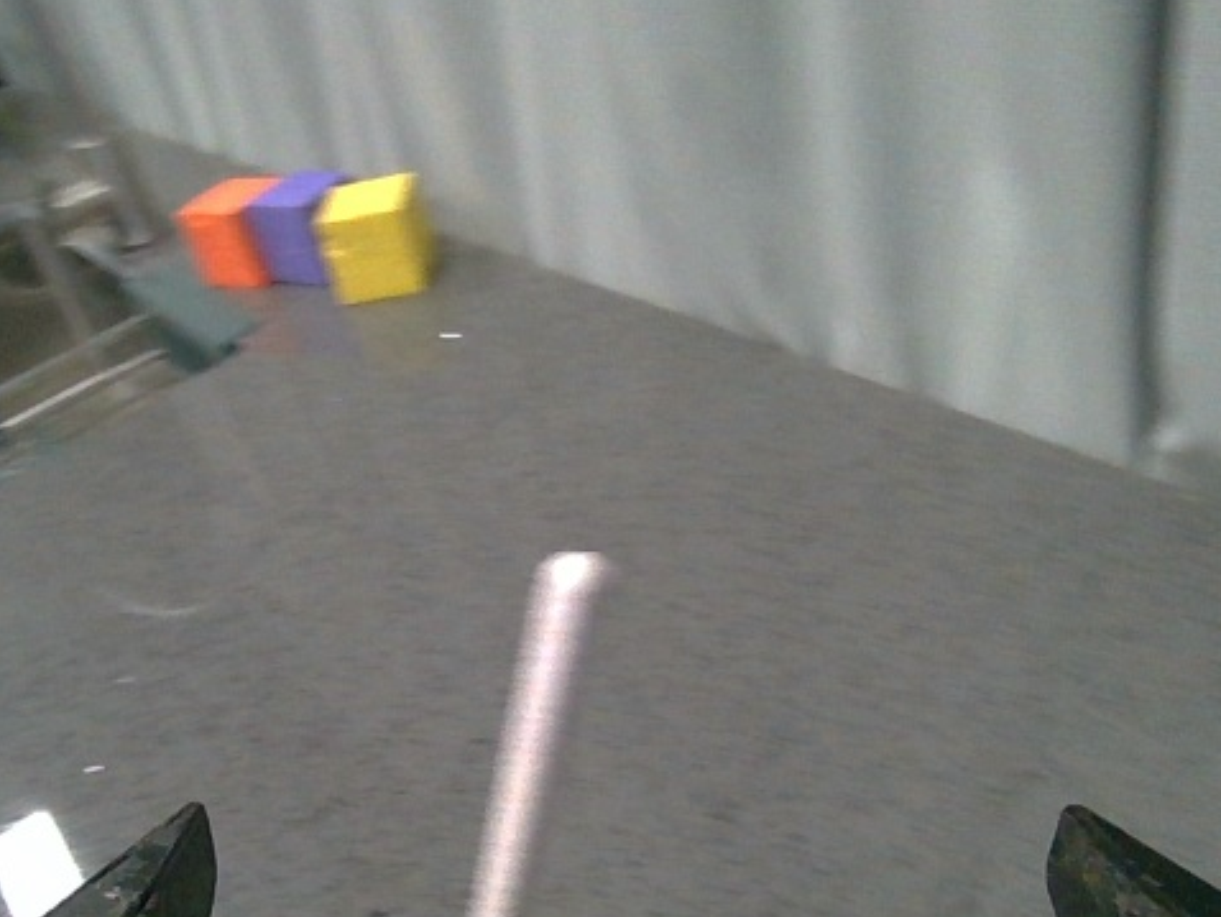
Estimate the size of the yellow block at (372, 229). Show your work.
Actual size ≈ 8.2 cm
Edge pixels: (363, 180), (386, 297)
Apparent size = √((386 − 363)² + (297 − 180)²) = 119 px
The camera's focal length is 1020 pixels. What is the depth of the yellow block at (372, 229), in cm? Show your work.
Depth = focal length × actual size ÷ apparent size = 1020 × 8.2 ÷ 119 = 70.3 cm
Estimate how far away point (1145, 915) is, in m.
0.085
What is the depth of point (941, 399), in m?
0.487
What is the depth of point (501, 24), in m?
0.590
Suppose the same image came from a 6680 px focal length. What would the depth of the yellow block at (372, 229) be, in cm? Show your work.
Depth = focal length × actual size ÷ apparent size = 6680 × 8.2 ÷ 119 = 460.3 cm
